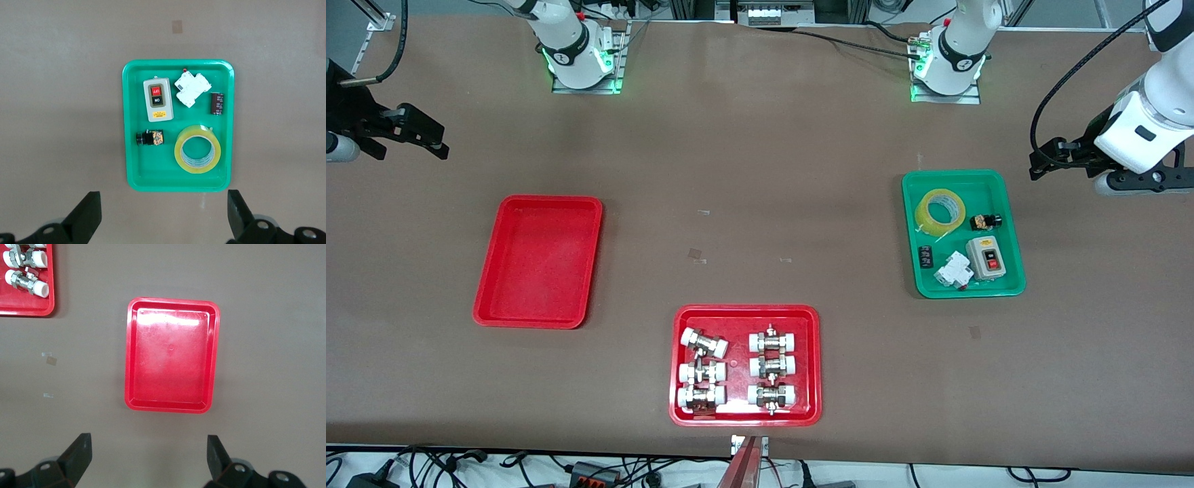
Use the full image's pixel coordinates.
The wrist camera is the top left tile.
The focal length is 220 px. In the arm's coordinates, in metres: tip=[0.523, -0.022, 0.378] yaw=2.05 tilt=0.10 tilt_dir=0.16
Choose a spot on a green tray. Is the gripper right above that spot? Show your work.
Green tray: pixel (130, 145)
Going straight down, the gripper lands at: (179, 110)
Gap right in the image ≈ -0.123 m
Gap up in the image ≈ -0.081 m
Image right, in the arm's axes = (cos(yaw), sin(yaw)) = (cos(2.05), sin(2.05)) = (-0.461, 0.887)
Image up, in the arm's axes = (-sin(yaw), cos(yaw)) = (-0.887, -0.461)
Move = gap right × image right + gap up × image up = -0.123 × (-0.461, 0.887) + (-0.081) × (-0.887, -0.461) = (0.129, -0.072) m
Goal = tip + move = (0.523, -0.022) + (0.129, -0.072) = (0.652, -0.094) m
Length of the move = √(0.129² + (-0.072)²) = 0.148 m
Lined up (within 0.02 m)? 0.148 ≥ 0.02, so no
